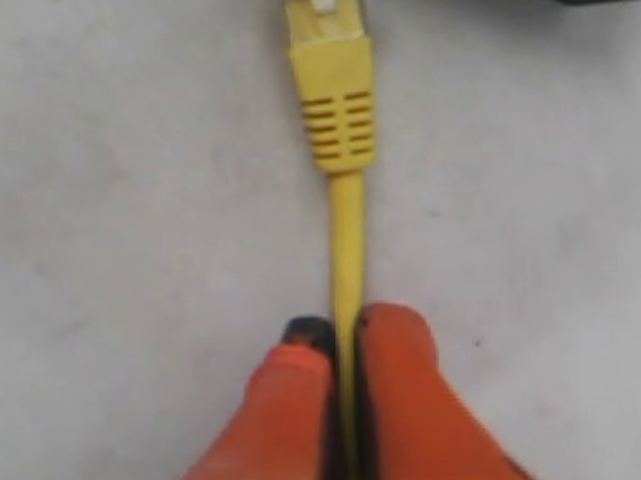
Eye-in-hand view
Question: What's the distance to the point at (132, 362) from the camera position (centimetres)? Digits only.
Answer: 13.1

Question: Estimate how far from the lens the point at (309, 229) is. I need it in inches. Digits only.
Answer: 5.2

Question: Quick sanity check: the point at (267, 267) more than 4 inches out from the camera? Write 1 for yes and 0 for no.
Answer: 1

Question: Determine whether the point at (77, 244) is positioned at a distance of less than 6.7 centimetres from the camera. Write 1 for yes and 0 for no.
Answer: 0

